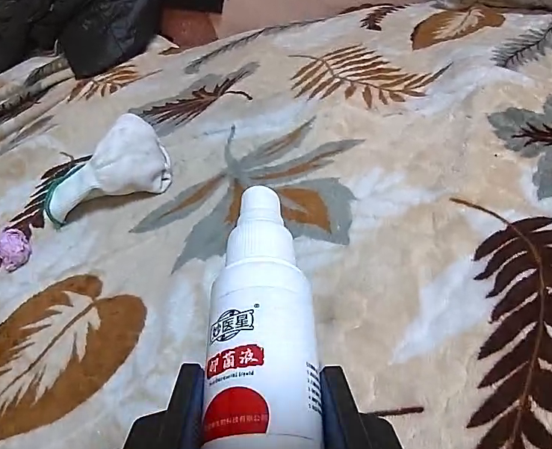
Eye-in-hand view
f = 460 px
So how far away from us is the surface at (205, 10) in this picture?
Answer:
645 millimetres
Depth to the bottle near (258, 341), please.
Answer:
106 millimetres
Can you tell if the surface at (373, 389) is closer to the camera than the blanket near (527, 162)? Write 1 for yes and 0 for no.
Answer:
1
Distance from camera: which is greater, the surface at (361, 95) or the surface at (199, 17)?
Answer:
the surface at (199, 17)
